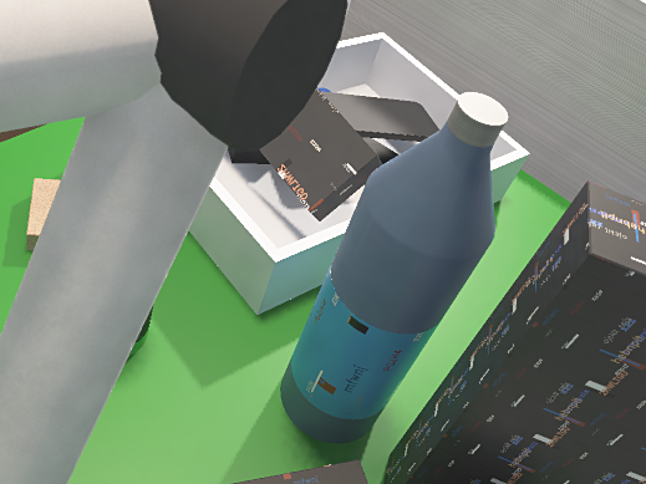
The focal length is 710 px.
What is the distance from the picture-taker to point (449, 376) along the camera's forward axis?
49.9 centimetres

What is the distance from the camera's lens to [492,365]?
0.41 meters

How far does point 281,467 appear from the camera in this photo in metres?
0.56

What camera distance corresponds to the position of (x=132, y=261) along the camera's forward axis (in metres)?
0.27

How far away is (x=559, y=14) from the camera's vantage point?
0.97 metres

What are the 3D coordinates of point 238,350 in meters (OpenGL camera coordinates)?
(-0.074, -0.095, -0.622)

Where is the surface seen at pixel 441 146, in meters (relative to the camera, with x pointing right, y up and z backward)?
(0.068, 0.056, -0.412)

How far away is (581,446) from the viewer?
42.7 centimetres

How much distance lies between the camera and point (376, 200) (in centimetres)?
43.6

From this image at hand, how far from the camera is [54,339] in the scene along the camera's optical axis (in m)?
0.28

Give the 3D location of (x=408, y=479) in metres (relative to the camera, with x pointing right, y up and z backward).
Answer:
(0.060, -0.166, -0.500)

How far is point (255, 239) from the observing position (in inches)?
24.19

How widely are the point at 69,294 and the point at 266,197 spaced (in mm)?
502
